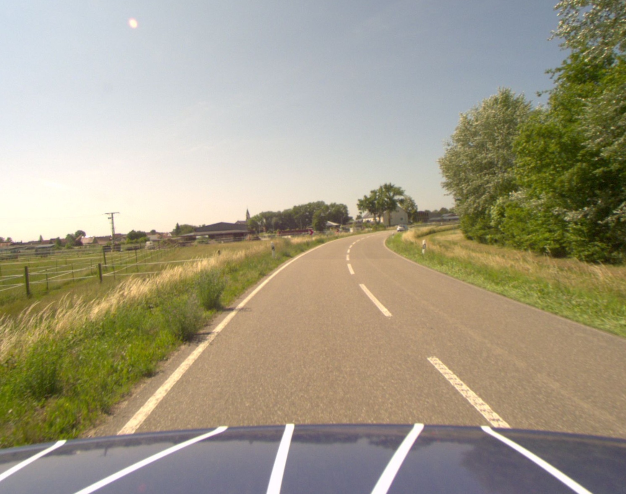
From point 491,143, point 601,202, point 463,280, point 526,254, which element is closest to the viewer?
point 463,280

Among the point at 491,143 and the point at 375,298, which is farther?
the point at 491,143

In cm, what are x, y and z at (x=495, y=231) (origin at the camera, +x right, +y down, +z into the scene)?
(1554, -139, 3359)

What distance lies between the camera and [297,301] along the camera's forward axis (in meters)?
8.81

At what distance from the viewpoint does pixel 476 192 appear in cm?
3573

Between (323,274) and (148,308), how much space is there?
20.5 feet

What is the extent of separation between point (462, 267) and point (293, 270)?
6264mm

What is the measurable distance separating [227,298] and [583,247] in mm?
18658

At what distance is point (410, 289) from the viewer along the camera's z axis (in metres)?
10.5

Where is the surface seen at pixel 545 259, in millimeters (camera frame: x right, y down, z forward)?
(13423, 733, 23029)

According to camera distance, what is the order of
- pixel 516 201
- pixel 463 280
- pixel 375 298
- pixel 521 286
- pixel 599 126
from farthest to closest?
pixel 516 201
pixel 599 126
pixel 463 280
pixel 521 286
pixel 375 298

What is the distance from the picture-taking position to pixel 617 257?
61.2 ft

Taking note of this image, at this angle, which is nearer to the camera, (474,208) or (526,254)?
(526,254)

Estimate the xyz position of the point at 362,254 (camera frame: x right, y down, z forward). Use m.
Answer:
(2.99, 0.43, 23.83)

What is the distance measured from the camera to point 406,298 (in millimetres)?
9103

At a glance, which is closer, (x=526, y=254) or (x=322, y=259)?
(x=322, y=259)

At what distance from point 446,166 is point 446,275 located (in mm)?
25724

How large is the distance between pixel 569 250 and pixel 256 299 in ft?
62.8

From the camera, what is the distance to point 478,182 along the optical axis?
32984 millimetres

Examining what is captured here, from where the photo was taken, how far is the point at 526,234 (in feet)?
85.6

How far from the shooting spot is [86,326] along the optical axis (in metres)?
6.51

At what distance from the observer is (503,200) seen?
29.6 meters

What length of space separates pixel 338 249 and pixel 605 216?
1558 centimetres
